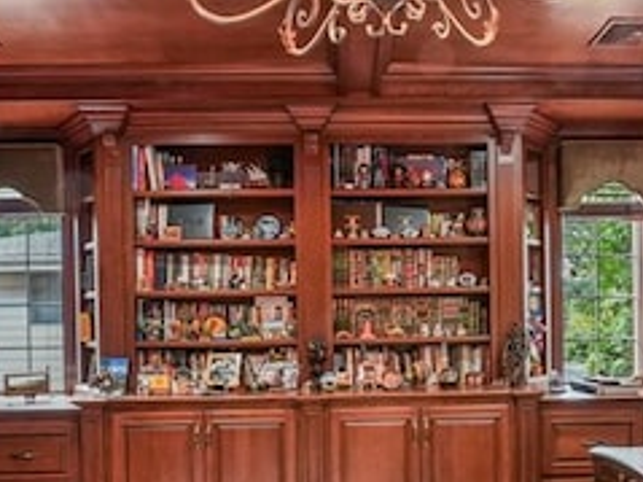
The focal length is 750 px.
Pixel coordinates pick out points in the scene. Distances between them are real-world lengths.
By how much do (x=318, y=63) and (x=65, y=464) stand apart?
2.52 m

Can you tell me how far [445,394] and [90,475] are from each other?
194 cm

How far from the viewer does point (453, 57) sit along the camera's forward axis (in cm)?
403

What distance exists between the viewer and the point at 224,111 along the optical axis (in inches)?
169

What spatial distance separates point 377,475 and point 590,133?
253cm

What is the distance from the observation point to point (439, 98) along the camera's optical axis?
167 inches

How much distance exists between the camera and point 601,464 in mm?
2766

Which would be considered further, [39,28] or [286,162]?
[286,162]

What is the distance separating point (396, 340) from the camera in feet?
13.9

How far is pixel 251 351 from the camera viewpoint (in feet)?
14.4

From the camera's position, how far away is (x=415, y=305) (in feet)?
14.5

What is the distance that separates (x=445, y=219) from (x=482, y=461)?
4.66 ft

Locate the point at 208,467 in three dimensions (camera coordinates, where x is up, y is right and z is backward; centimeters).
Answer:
(-121, -60, -388)

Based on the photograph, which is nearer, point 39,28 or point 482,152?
point 39,28

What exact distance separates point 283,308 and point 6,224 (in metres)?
1.88

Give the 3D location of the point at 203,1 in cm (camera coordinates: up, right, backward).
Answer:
(102, -50, -343)

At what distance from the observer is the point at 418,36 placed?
12.4ft

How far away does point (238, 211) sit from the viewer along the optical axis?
4.57m

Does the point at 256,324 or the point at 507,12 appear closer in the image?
the point at 507,12

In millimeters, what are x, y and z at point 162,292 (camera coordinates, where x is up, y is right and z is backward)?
(-311, -896, -4289)

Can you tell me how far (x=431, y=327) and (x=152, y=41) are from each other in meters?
2.14
